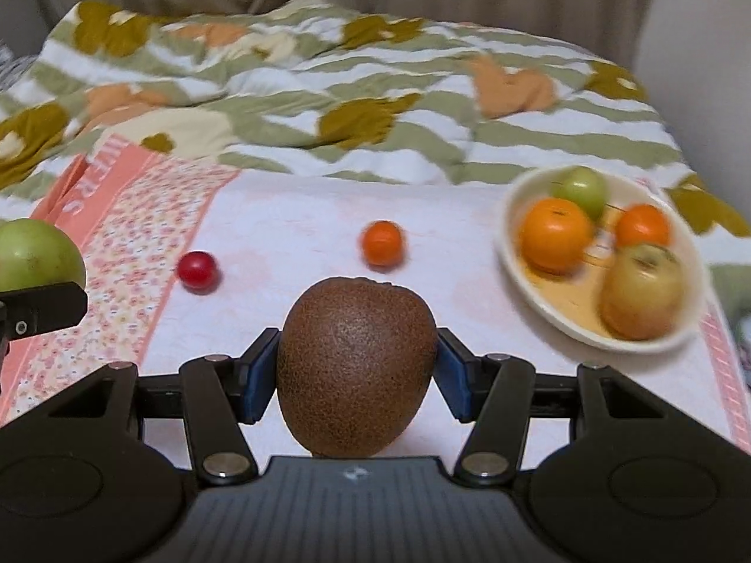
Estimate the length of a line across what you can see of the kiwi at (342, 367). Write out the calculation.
Physical span ≈ 4.5 cm
Edge pixels: (277, 357), (429, 381)
Span in the image = sqrt((429 - 277)^2 + (381 - 357)^2) = 154 px
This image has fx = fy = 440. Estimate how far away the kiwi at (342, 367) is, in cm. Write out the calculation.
Depth = focal length * physical span / span in the image = 440 * 4.5 / 154 = 12.9 cm
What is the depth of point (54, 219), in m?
0.38
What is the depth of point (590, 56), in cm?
106.7
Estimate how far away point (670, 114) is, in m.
0.97
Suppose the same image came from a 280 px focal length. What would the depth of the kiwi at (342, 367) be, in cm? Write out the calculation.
Depth = focal length * physical span / span in the image = 280 * 4.5 / 154 = 8.2 cm
